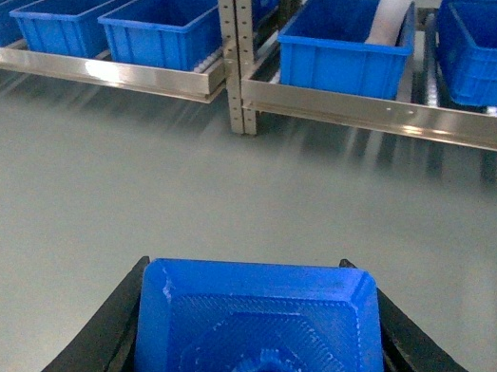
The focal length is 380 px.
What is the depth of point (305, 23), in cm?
128.0
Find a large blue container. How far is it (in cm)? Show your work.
Position in the image: (228, 327)
Edges: (138, 325), (379, 325)
Size in pixels = 379 − 138 = 241 px
Real size ≈ 4.2 cm
Depth = focal length × real size / size in pixels = 380 × 4.2 / 241 = 6.6 cm
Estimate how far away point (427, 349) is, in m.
0.07
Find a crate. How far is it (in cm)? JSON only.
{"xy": [169, 28], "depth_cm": 120.7}
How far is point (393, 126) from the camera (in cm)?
108.0
